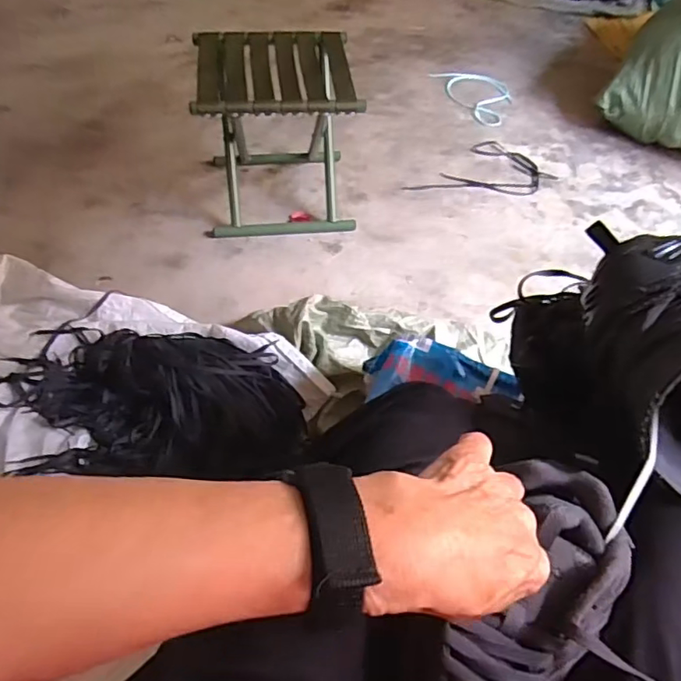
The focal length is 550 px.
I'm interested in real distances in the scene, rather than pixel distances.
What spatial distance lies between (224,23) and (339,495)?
1.975m

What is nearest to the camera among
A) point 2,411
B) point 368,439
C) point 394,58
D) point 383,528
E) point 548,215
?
point 383,528

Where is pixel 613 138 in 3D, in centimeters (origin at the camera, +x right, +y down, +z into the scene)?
(74.8, -55.3, 149.8)

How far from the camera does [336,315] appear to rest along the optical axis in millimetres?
932

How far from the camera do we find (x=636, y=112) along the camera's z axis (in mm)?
1399

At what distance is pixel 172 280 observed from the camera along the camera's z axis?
3.611 feet

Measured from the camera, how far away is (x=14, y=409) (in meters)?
0.865

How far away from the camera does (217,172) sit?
4.210 feet

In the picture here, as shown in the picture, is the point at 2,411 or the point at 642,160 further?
the point at 642,160

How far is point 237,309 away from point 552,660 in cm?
84.2

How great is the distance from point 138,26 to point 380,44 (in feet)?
2.644

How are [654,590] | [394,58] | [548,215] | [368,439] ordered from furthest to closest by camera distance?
[394,58]
[548,215]
[368,439]
[654,590]

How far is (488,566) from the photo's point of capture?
0.750ft

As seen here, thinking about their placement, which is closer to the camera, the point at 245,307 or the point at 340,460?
the point at 340,460

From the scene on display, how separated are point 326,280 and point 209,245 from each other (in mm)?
261

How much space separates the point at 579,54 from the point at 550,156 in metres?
0.549

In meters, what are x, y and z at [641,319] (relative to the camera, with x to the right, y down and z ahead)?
(0.232, -0.016, 0.421)

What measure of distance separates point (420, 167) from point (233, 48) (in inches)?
20.26

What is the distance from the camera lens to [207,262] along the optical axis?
1125 millimetres

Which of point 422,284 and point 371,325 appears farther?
point 422,284

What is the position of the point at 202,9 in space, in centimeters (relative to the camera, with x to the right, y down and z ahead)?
(-47.3, -113.1, 187.1)

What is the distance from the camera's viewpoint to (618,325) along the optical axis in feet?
1.458

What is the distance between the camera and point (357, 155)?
4.383 ft
